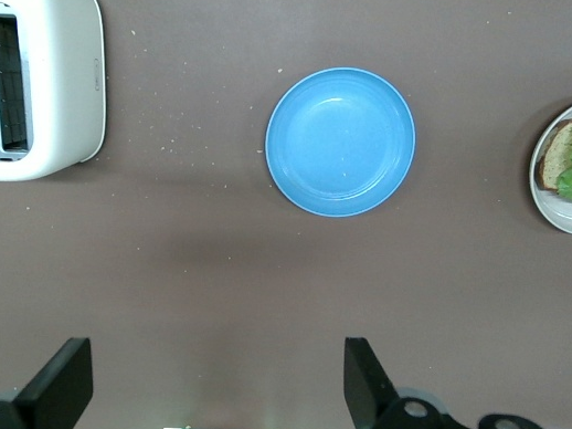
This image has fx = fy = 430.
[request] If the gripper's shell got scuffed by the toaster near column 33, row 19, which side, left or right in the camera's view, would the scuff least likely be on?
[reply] right
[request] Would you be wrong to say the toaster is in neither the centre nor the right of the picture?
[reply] no
